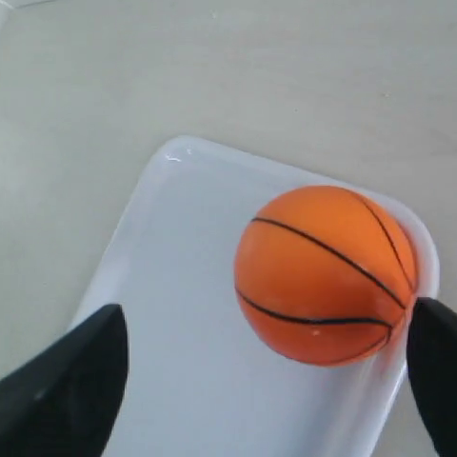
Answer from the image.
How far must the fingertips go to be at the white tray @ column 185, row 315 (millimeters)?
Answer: 127 mm.
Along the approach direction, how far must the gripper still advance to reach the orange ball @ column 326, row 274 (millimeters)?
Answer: 15 mm.
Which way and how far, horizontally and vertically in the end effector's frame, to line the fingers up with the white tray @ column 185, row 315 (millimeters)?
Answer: Left 40 mm, down 62 mm.
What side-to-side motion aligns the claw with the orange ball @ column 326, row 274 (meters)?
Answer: Right 0.017 m.
